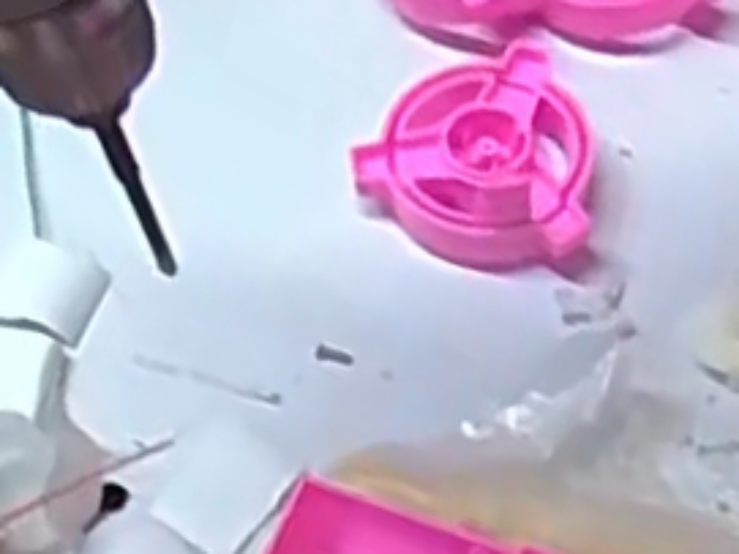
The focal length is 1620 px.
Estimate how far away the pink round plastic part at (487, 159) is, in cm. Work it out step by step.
Endpoints: (349, 159), (596, 159)
Physical span ≈ 5.8 cm
Span in the image = 596 - 349 = 247 px
Distance from the camera = focal length * physical span / span in the image = 1620 * 5.8 / 247 = 38.0 cm
